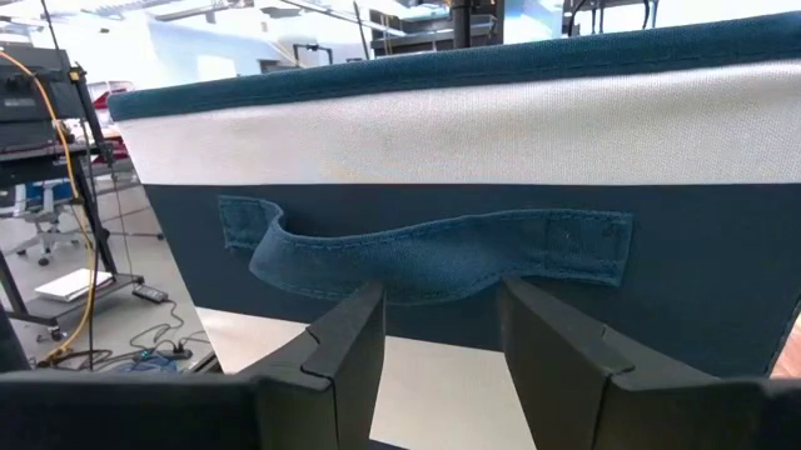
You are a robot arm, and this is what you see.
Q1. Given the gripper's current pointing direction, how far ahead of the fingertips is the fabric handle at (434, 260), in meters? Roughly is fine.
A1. Around 0.01 meters

